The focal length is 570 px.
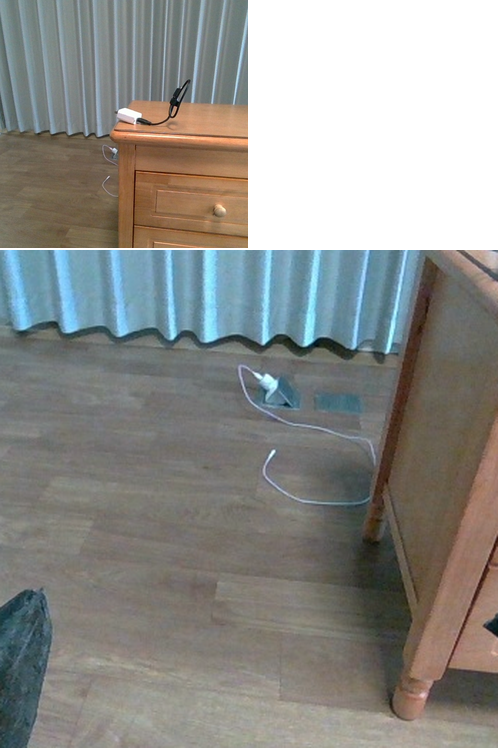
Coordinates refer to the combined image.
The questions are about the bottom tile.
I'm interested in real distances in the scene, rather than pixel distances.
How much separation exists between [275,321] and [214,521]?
951mm

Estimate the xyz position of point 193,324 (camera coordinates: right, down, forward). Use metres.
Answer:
(-0.176, -0.548, 1.783)

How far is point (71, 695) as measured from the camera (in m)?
0.709

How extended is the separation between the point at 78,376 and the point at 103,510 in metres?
0.638

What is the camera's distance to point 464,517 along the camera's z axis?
0.522 meters

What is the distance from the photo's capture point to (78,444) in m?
1.231

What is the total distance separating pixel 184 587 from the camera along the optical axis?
896 mm

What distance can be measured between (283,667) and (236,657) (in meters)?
0.066

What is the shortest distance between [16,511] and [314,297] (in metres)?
1.109

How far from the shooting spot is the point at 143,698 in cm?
71.5

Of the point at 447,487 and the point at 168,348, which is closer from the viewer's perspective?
the point at 447,487

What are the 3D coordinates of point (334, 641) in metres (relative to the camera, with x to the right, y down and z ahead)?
(0.122, 0.204, 0.823)

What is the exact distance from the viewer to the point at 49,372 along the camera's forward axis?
1.549 meters

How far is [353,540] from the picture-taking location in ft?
3.357

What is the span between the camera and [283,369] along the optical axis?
1.674 metres

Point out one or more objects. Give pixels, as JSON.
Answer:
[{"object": "thin white cable", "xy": [304, 498]}]

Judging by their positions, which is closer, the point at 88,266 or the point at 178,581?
the point at 178,581

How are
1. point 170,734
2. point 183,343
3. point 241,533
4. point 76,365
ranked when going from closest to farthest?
1. point 170,734
2. point 241,533
3. point 76,365
4. point 183,343
